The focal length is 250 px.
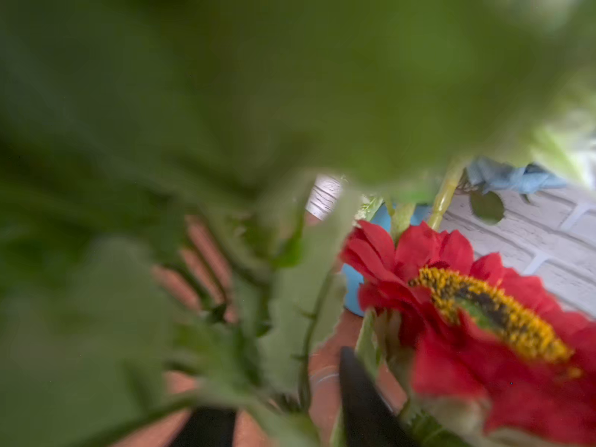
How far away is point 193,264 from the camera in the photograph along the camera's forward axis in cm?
5.7

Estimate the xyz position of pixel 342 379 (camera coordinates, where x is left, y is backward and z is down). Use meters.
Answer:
(-0.015, -0.087, 0.049)

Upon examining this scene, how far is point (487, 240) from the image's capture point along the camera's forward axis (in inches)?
19.35

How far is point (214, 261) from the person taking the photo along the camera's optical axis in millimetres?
58

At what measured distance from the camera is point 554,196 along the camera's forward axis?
41.8 centimetres

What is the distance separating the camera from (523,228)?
1.488 ft

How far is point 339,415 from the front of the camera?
9.5 cm

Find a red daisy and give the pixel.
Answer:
(488, 309)

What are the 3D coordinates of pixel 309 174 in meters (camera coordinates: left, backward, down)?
(-0.002, -0.055, -0.010)

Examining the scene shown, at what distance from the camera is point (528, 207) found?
44.2 centimetres

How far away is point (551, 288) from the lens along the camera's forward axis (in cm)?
45.0
